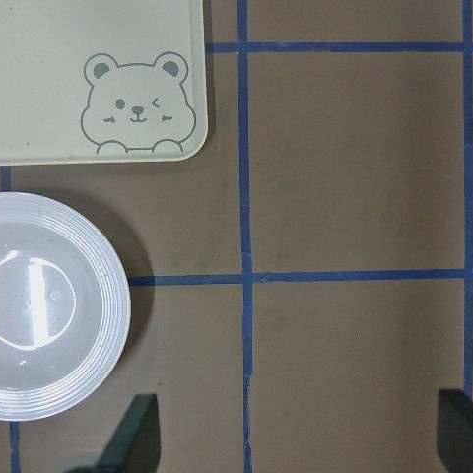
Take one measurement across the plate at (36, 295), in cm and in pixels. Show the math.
Actual size ≈ 22.0 cm
Edges: (36, 195), (36, 418)
Size in the image = 418 − 195 = 223 px
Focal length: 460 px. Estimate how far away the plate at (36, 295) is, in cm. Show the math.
Distance = focal length × actual size / size in the image = 460 × 22.0 / 223 = 45.4 cm
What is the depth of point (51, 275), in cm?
46.5
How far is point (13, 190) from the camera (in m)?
0.47
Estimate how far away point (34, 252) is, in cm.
45.9
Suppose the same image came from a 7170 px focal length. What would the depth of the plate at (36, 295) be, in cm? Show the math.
Distance = focal length × actual size / size in the image = 7170 × 22.0 / 223 = 707.4 cm
